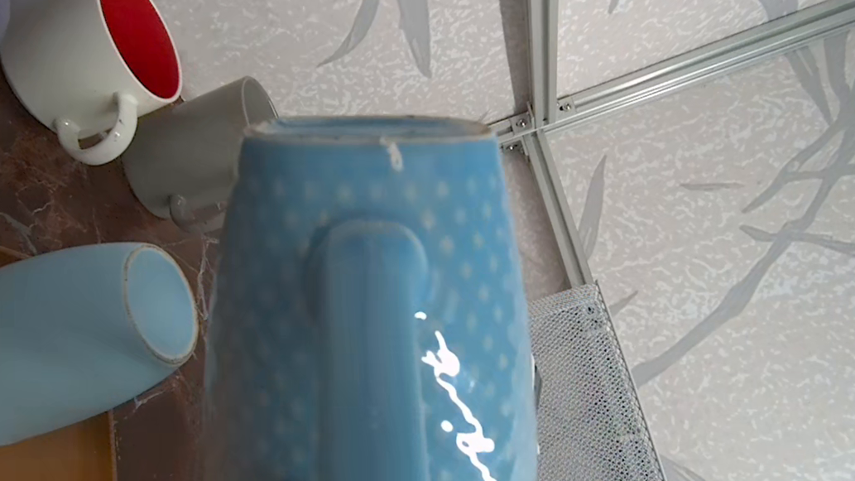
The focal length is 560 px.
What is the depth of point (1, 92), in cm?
35.0
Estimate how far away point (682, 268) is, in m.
0.737
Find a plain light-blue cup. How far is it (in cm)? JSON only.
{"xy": [47, 344], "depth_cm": 24.5}
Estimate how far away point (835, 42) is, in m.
0.746
